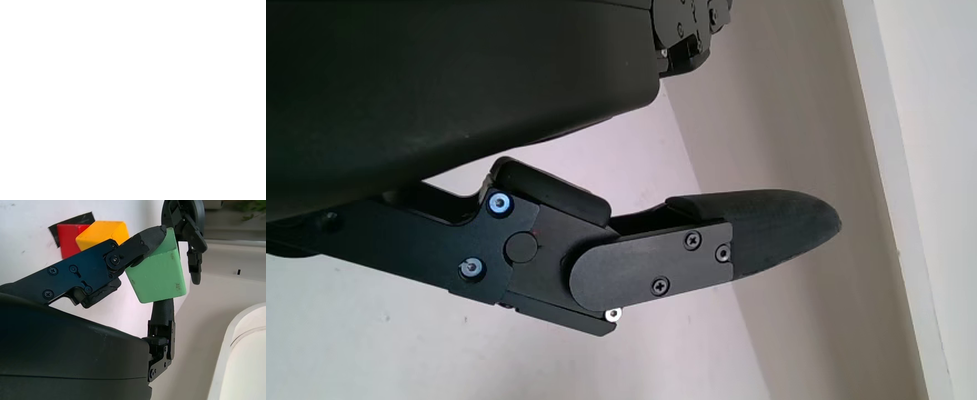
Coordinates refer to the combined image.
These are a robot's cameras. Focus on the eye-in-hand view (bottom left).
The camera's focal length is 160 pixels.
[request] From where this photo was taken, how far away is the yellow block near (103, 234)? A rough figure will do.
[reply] Seen from the camera, the yellow block near (103, 234) lies at a depth of 19 cm.
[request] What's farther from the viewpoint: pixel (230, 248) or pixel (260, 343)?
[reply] From the camera's viewpoint, the farther of pixel (230, 248) and pixel (260, 343) is pixel (230, 248).
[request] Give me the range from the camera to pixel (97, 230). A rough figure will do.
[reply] Measured from the camera, pixel (97, 230) is 20 cm away.
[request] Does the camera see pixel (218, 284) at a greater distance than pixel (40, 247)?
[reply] yep
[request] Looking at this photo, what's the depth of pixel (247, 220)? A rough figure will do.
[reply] From where the picture was taken, pixel (247, 220) is about 133 cm away.
